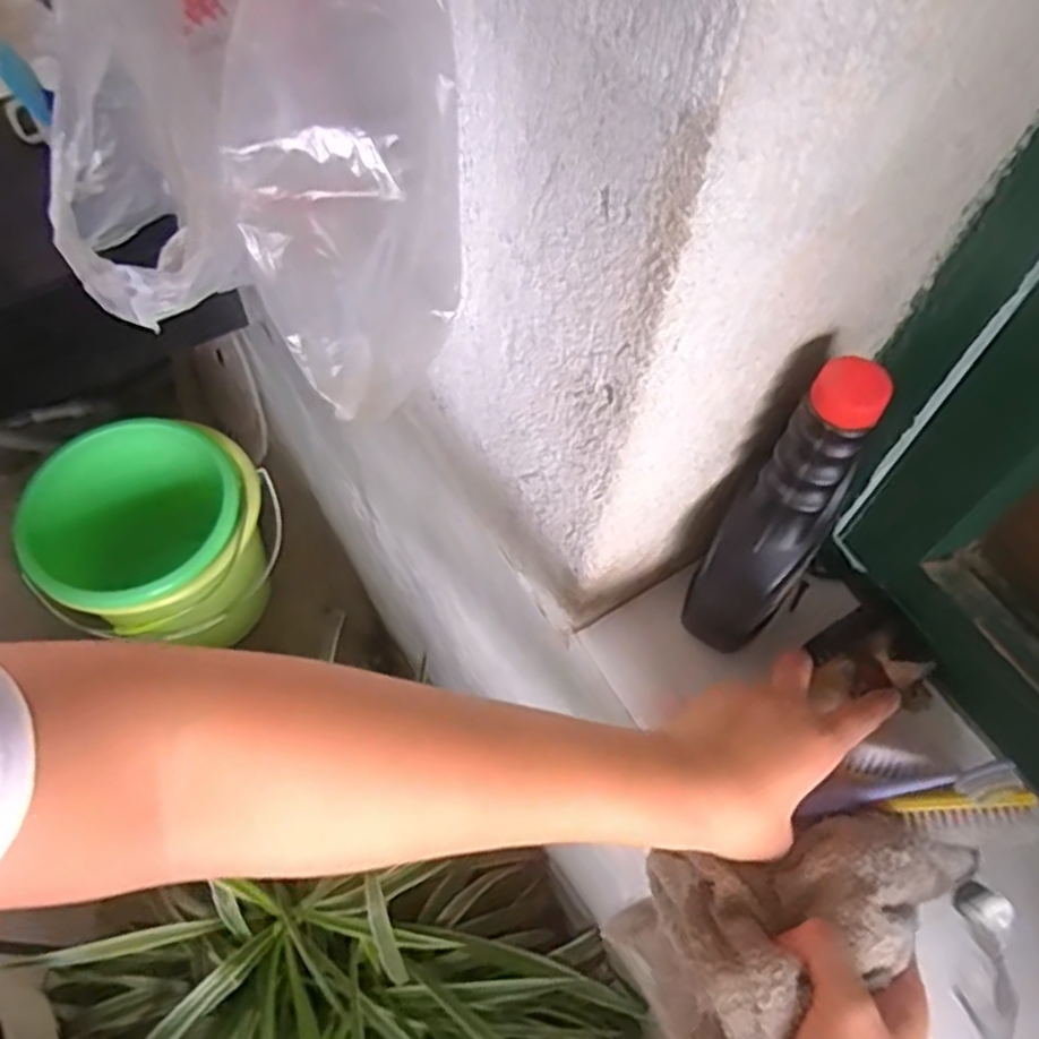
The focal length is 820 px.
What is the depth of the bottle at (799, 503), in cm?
43.1
